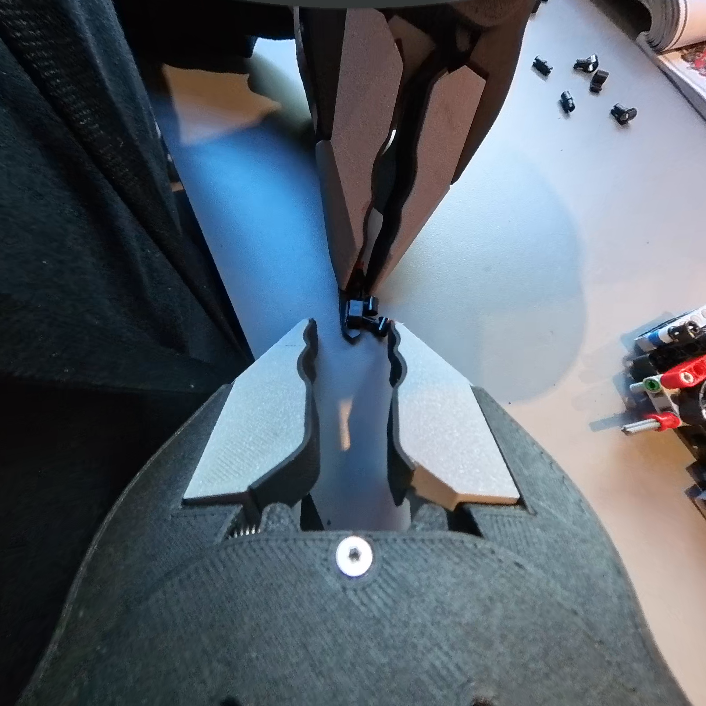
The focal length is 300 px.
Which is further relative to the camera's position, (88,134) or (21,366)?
(88,134)

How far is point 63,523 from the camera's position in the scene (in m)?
0.07

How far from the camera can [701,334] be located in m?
0.13

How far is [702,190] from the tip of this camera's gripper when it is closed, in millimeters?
260

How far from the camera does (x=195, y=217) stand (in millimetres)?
177

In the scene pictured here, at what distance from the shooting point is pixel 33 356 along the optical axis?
0.05 meters

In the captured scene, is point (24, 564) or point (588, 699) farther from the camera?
point (24, 564)

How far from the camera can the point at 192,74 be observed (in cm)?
21.1

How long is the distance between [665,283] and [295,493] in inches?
9.38

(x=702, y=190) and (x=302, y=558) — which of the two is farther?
(x=702, y=190)

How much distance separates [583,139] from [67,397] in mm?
316

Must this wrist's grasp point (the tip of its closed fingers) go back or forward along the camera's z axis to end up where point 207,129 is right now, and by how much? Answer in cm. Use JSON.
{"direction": "forward", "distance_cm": 4.3}

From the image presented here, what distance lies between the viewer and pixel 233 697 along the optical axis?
0.04m

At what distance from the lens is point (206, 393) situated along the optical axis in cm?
12.7

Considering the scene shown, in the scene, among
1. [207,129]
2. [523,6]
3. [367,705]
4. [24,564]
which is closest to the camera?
[367,705]

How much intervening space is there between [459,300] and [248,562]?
0.509 feet

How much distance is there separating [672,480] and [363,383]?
0.510 feet

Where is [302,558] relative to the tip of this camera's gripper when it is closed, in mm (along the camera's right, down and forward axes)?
(-8, 48, -103)

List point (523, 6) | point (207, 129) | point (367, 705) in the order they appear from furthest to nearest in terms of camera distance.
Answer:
point (207, 129) > point (523, 6) > point (367, 705)

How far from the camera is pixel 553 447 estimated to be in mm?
145

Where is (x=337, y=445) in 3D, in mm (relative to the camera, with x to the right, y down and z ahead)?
(-7, 44, 140)

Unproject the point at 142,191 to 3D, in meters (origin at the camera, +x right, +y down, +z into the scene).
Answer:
(-0.067, -0.051, 0.094)

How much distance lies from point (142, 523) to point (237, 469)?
0.02 metres

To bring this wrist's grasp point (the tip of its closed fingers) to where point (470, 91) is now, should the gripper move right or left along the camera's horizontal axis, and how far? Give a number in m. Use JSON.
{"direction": "right", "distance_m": 0.050}

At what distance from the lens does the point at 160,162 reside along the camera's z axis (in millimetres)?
130

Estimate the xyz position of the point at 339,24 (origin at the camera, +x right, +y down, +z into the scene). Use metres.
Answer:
(-0.005, -0.112, 0.101)
